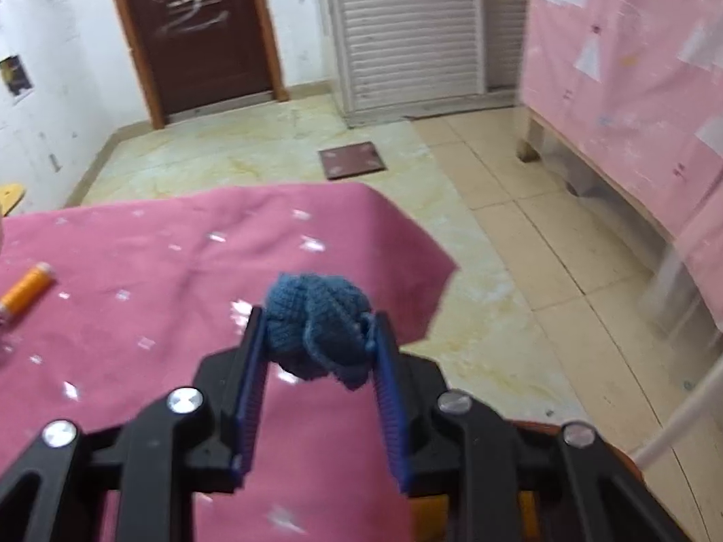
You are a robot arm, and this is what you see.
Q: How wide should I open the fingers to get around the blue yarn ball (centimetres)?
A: 2.9 cm
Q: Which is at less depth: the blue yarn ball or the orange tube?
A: the blue yarn ball
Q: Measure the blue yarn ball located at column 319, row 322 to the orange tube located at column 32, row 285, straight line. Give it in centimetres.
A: 27.2 cm
